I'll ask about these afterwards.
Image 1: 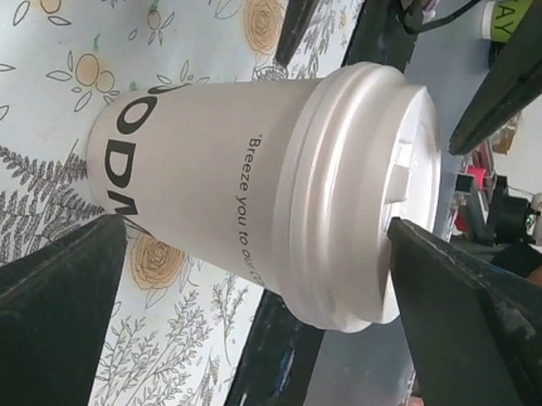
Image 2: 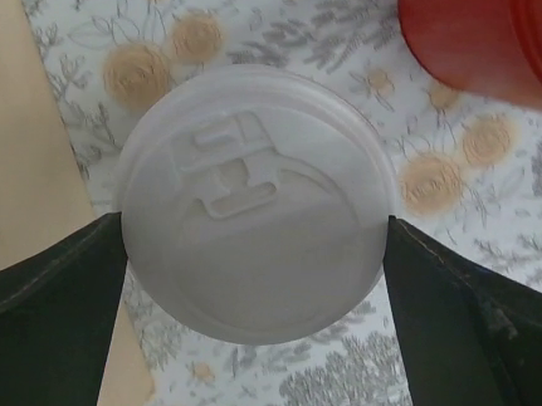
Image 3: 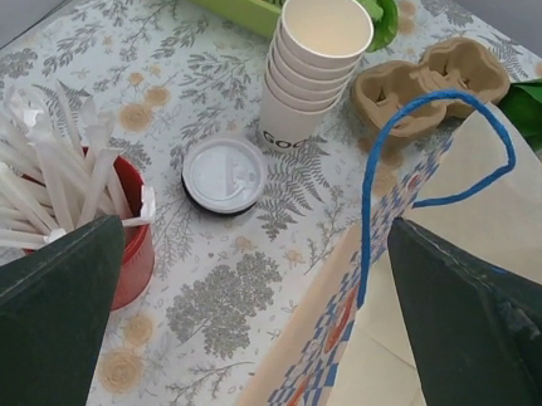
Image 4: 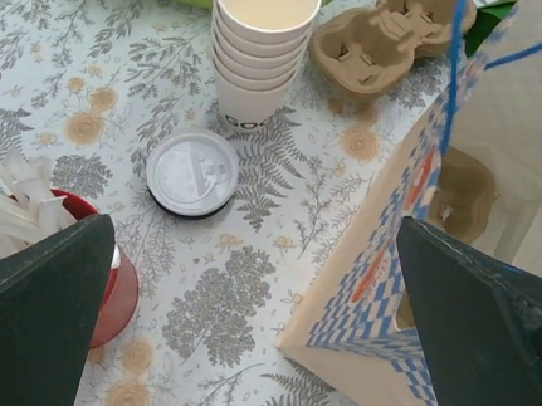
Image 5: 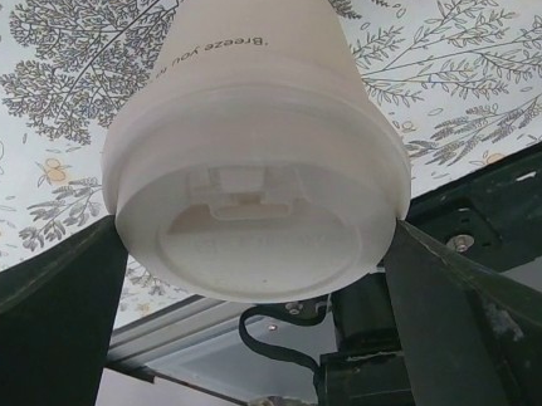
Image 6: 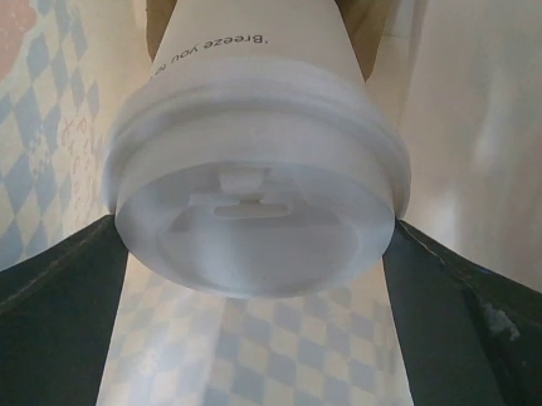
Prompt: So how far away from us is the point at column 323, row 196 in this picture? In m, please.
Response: 0.120 m, roughly.

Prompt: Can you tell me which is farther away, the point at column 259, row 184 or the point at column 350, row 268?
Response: The farther one is the point at column 350, row 268.

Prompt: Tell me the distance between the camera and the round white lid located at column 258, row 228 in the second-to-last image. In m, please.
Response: 0.135 m, roughly.

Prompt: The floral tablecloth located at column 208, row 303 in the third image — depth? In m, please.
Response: Looks like 0.523 m.

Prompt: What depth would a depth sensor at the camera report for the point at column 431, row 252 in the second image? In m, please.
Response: 0.113 m or so.

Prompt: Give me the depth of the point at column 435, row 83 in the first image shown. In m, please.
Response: The camera is 0.620 m from the point at column 435, row 83 in the first image shown.

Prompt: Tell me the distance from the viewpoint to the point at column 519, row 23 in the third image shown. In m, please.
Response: The depth is 0.786 m.

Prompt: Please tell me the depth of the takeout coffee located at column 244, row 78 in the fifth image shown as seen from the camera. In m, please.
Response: 0.112 m.

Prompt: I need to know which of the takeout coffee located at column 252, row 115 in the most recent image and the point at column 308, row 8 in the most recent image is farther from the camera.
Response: The point at column 308, row 8 in the most recent image.

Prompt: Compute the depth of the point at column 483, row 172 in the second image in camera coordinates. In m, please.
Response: It's 0.292 m away.

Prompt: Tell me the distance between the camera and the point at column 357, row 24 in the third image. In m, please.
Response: It's 0.463 m away.

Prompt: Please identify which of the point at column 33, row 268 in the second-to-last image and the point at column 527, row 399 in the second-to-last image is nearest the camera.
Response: The point at column 527, row 399 in the second-to-last image, it seems.

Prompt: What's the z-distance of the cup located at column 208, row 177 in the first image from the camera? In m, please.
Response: Somewhere near 0.158 m.

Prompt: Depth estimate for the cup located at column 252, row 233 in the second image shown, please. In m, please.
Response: Maybe 0.143 m.

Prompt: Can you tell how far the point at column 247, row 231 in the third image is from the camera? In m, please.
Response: It's 0.563 m away.

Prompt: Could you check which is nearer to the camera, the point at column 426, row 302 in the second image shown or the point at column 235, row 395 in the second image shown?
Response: That's the point at column 426, row 302 in the second image shown.

